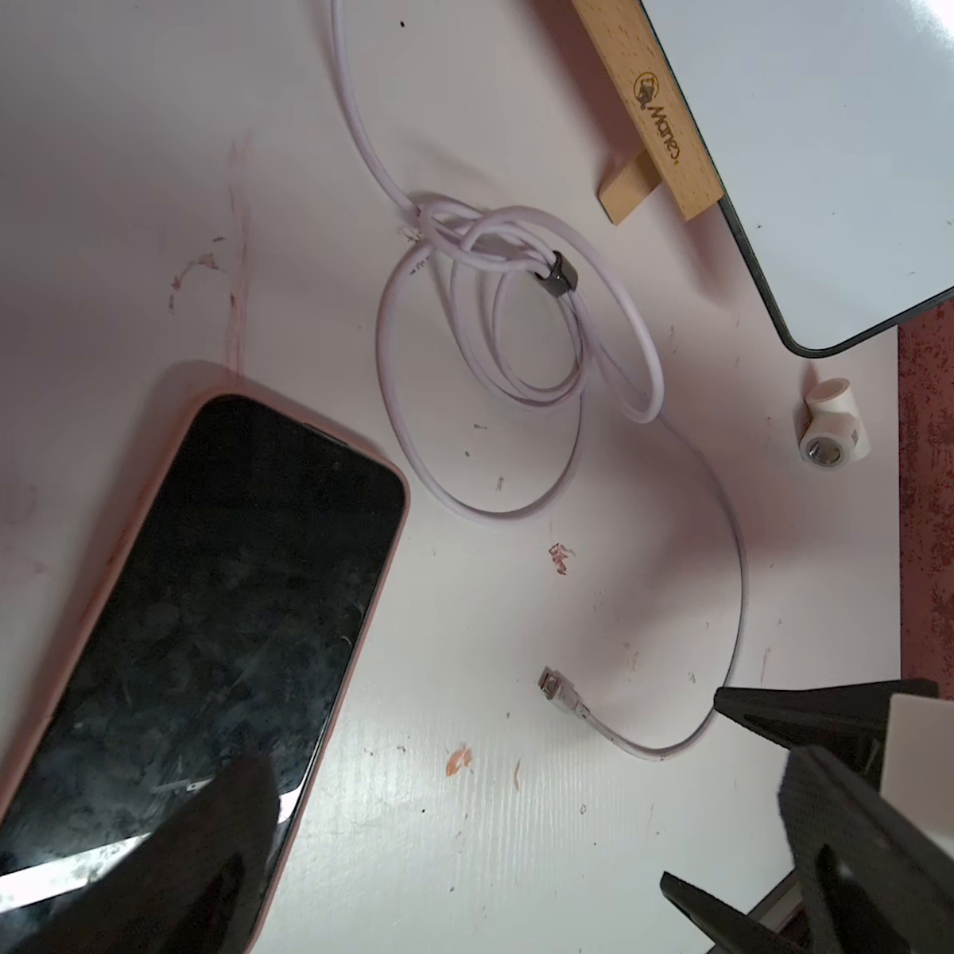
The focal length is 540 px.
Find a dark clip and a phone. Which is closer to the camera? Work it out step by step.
Dark clip: at (560, 283), depth ~ 24.2 cm
Phone: at (220, 644), depth ~ 15.5 cm
Depths: 15.5 < 24.2
Closer to the camera: phone
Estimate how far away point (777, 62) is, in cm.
23.1
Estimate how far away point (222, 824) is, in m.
0.08
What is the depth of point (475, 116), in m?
0.23
